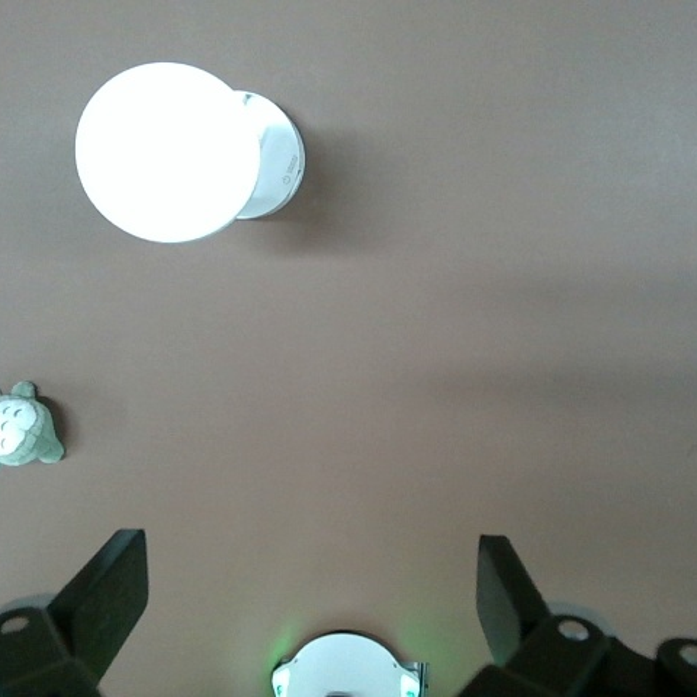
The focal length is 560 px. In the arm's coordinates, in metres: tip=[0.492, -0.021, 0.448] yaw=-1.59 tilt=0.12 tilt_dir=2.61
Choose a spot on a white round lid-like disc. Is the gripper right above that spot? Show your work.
White round lid-like disc: at (167, 145)
Going straight down, the gripper lands at: (363, 331)
Offset right in the picture: about -0.113 m
Offset up in the picture: about 0.156 m
Picture right, in the arm's axes = (cos(yaw), sin(yaw)) = (cos(-1.59), sin(-1.59)) = (-0.019, -1.000)
Picture up, in the arm's axes = (-sin(yaw), cos(yaw)) = (1.000, -0.019)
Move = offset right * picture right + offset up * picture up = -0.113 * (-0.019, -1.000) + 0.156 * (1.000, -0.019) = (0.158, 0.110) m
New position = tip + move = (0.492, -0.021) + (0.158, 0.110) = (0.650, 0.089) m
Distance to move = sqrt(0.158^2 + 0.110^2) = 0.193 m
Lined up (within 0.02 m)? 0.193 >= 0.02, so no
